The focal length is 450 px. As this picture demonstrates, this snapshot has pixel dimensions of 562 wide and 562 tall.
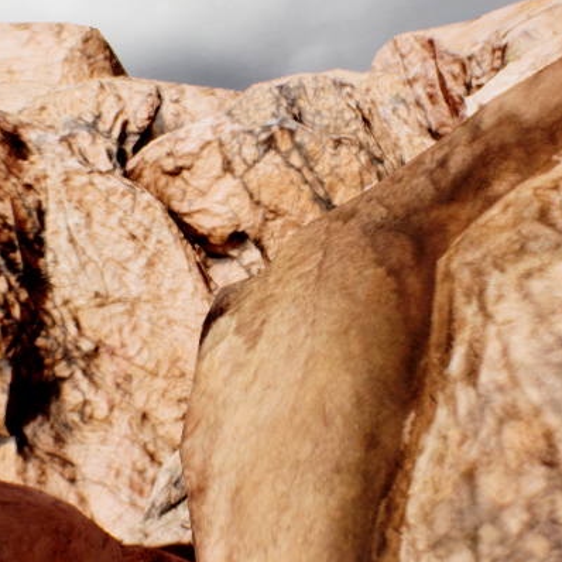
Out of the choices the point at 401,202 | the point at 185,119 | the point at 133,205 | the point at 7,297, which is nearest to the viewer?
the point at 401,202

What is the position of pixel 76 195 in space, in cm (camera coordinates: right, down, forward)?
(-1226, -525, 2762)

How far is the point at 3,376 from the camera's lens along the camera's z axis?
69.6 ft

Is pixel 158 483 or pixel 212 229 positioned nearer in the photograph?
pixel 158 483

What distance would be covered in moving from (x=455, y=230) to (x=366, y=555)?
11.7 ft

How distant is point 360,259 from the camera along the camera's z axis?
5339 mm

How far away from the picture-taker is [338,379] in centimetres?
408

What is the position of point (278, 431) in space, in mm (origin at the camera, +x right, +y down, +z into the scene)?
(-8, 1276, 4005)

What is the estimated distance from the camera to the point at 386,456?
3.48 m

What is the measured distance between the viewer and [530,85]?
6.15m

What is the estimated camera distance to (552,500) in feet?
8.91

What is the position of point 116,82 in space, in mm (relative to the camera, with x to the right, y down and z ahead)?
(-12687, -15456, 34566)

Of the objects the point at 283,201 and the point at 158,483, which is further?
the point at 283,201

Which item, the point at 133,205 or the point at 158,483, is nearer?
the point at 158,483

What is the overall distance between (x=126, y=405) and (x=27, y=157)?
1634 centimetres

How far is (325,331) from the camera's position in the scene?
4568mm

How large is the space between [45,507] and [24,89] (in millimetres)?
36972

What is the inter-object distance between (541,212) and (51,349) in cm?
2373

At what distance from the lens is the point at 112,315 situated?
2644 centimetres

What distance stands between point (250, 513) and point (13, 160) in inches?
1100

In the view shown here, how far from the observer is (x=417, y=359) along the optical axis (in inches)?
156

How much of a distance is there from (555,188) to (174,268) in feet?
88.0

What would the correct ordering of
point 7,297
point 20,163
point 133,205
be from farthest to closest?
point 133,205 > point 20,163 > point 7,297
